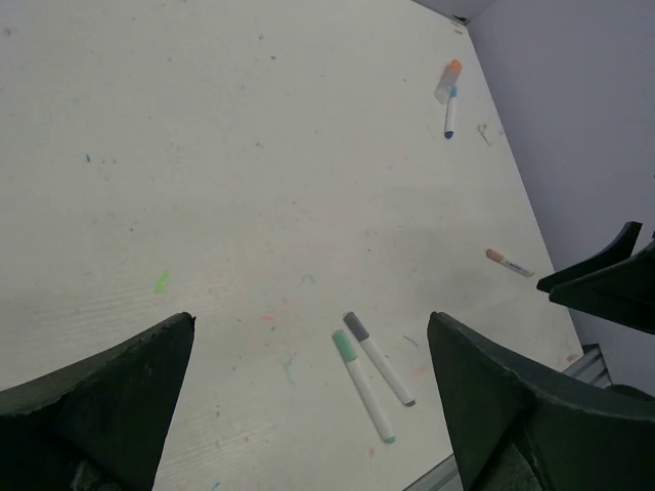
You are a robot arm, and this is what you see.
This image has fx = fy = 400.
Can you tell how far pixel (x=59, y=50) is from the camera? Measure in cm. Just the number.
31.7
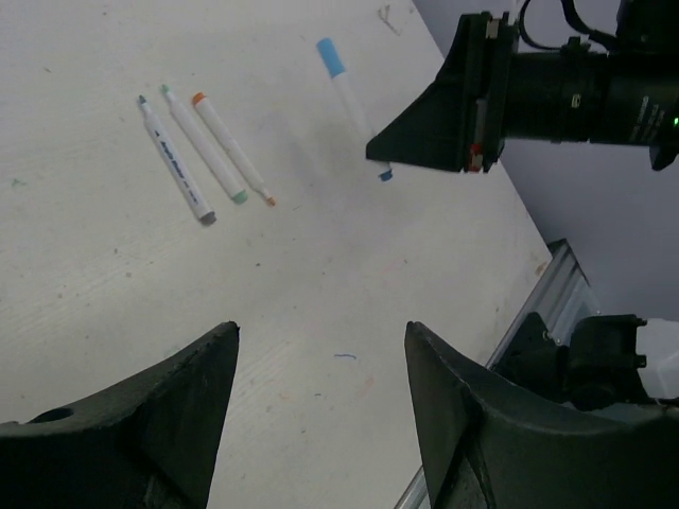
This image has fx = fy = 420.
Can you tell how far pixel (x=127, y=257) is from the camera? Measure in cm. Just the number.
28.8
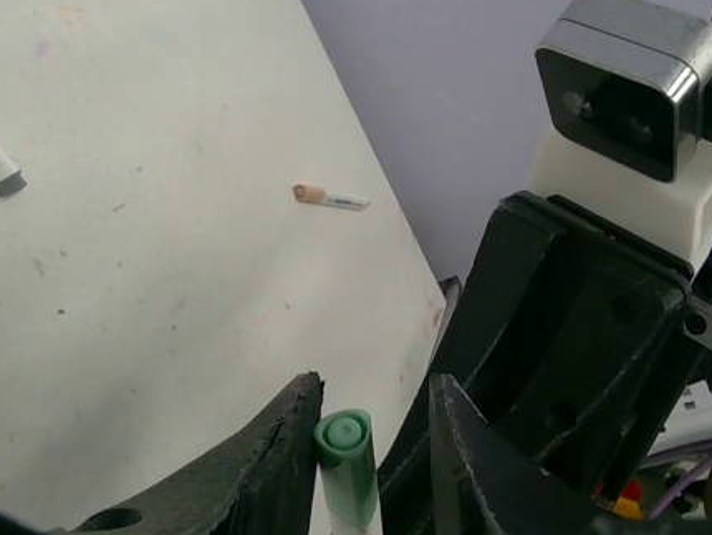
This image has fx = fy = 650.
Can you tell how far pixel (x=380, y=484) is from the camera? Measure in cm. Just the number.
17.6
